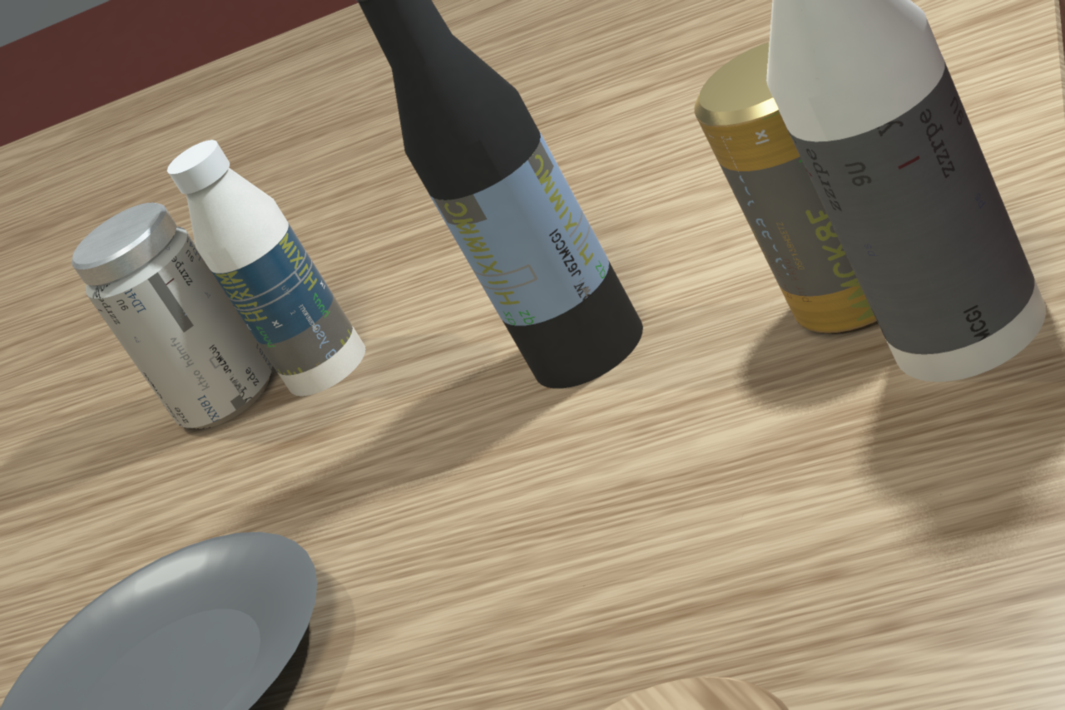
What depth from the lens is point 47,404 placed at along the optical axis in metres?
1.26

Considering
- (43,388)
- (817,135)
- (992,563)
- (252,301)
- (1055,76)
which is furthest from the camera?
(43,388)

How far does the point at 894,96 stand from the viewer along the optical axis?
76.8 cm

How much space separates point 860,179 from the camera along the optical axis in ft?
2.58

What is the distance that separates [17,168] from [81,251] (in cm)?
64.4

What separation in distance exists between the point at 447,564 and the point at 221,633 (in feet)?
0.39

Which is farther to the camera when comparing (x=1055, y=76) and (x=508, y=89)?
(x=1055, y=76)

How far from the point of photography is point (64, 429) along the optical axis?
121.5cm

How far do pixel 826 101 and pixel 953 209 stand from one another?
71 mm

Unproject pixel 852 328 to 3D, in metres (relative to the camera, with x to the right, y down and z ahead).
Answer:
(0.143, -0.012, 0.894)

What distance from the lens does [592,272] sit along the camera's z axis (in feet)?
3.13

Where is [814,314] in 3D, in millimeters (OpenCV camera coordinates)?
(127, -18, 898)

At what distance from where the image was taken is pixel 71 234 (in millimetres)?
1497

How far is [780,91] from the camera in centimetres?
78.5

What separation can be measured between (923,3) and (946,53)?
0.07m

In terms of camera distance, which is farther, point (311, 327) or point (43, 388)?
point (43, 388)

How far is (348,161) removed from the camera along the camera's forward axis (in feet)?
4.45
